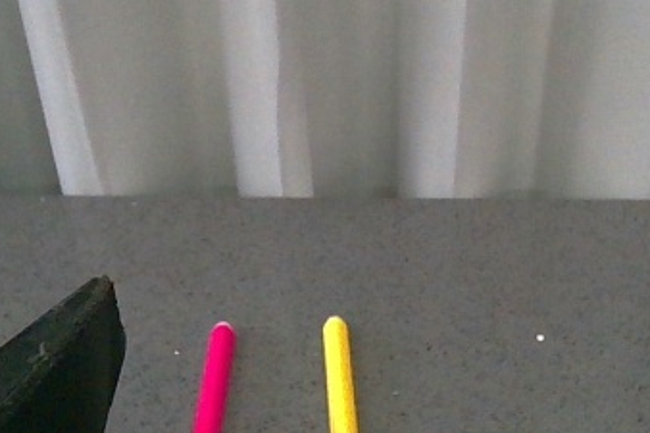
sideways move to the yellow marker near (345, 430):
Left 17 millimeters
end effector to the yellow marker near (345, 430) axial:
216 millimeters
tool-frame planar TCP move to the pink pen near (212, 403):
Left 96 millimeters, down 295 millimeters
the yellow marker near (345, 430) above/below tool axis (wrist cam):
Down 295 millimeters
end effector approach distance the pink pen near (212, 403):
235 millimeters
